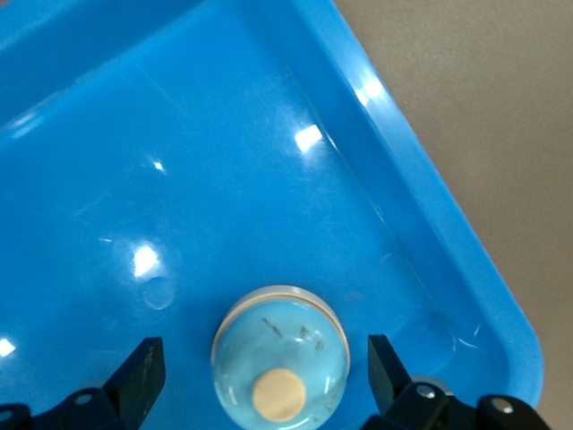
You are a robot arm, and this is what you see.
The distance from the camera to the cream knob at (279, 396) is 0.137 meters.
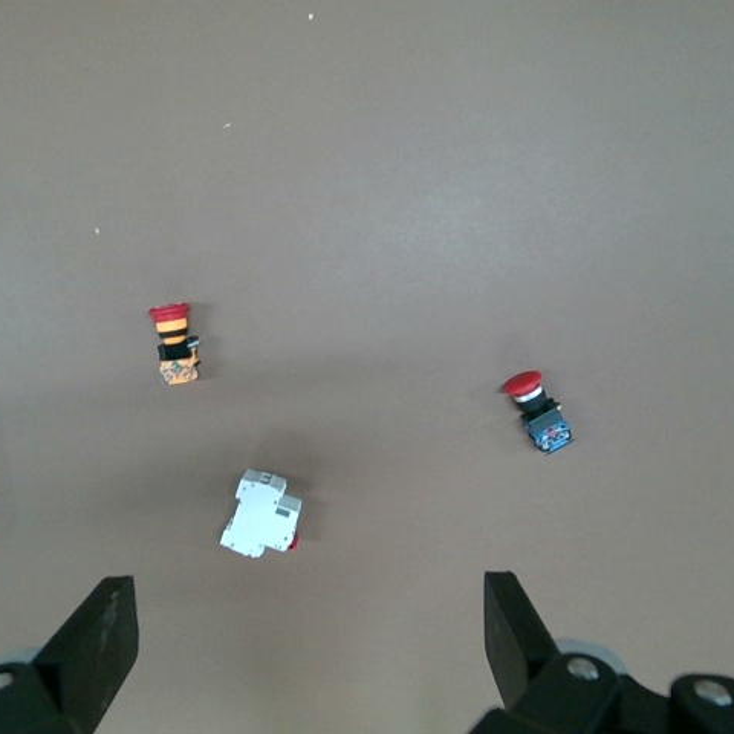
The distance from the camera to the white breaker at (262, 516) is 0.589 meters.
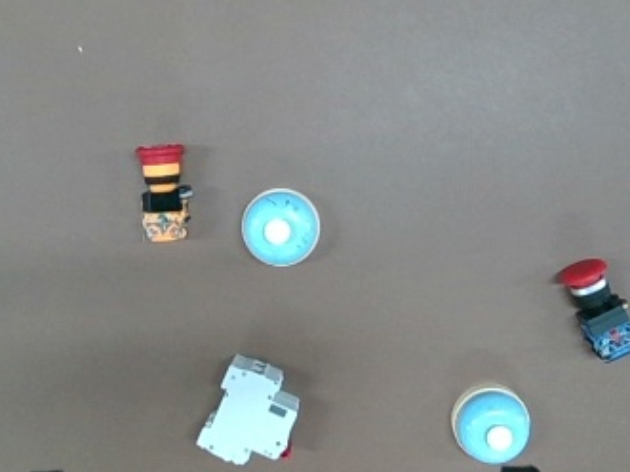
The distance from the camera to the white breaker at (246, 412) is 0.593 meters.
